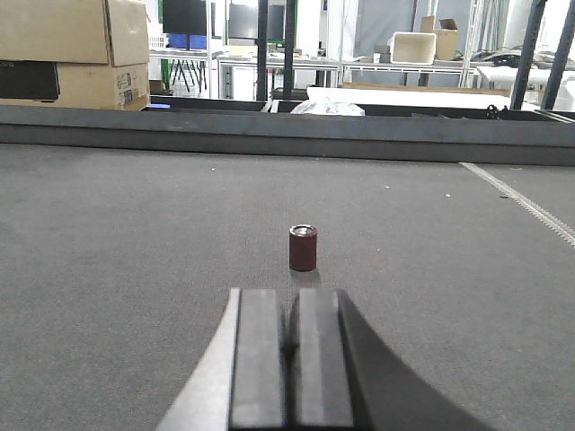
How broad is the cylindrical capacitor? (Unit: inches) Digits only.

1.1

Estimate the actual length of the cylindrical capacitor. (Unit: inches) Digits only.

2.0

